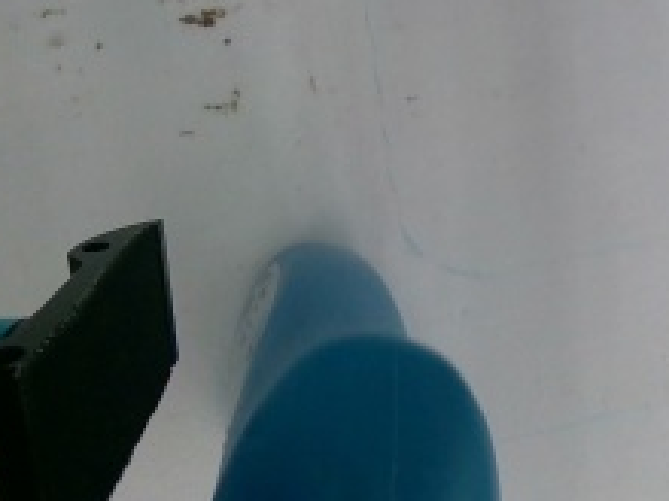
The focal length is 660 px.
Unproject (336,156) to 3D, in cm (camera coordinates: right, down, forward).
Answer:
(0.1, -3.7, 25.9)

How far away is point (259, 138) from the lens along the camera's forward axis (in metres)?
0.255

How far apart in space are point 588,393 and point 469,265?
0.257ft

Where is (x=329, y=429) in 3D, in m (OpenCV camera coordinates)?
(-0.001, 0.029, 0.109)

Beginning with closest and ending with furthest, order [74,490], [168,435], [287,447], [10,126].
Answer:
[74,490], [287,447], [10,126], [168,435]

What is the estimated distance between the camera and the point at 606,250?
27.6 centimetres

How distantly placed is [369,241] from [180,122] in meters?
0.086

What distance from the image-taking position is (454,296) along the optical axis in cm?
27.2

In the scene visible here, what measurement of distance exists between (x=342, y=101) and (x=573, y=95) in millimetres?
96

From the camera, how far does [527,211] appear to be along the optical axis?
0.886 feet

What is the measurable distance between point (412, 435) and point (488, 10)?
0.200 meters

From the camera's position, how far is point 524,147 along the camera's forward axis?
266 millimetres

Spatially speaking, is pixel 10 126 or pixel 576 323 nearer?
pixel 10 126

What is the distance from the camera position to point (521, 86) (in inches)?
10.35

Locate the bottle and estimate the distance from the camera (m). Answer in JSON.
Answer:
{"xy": [357, 444], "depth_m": 0.108}

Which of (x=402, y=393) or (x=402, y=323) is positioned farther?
(x=402, y=323)

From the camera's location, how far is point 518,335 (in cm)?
27.7

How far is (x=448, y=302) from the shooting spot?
272 mm
